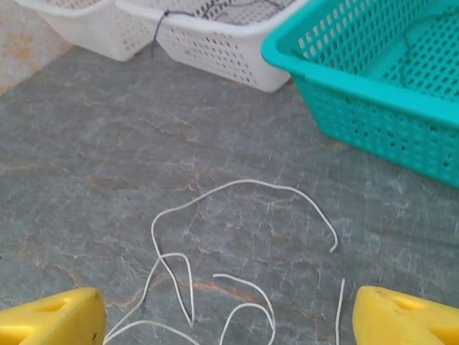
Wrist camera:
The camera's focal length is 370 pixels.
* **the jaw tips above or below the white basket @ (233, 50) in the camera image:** below
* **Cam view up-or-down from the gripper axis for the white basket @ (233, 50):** up
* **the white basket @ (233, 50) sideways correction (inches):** right by 0.2
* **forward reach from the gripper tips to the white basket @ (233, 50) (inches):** 12.6
